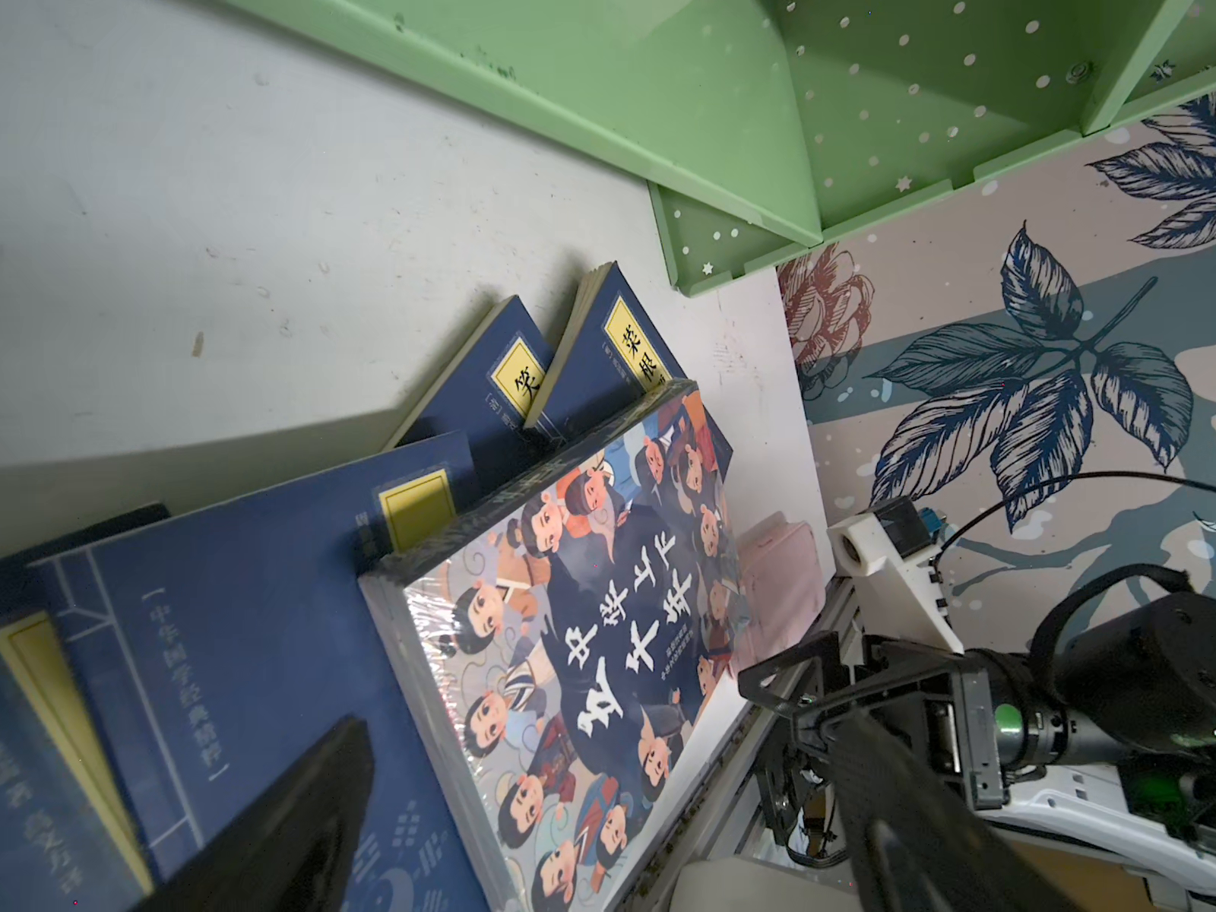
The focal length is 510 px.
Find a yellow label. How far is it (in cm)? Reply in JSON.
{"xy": [418, 508], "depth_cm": 19.5}
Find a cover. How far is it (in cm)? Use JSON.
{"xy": [565, 615], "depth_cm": 22.3}
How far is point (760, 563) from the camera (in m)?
0.437
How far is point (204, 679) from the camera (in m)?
0.137
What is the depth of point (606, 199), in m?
0.389
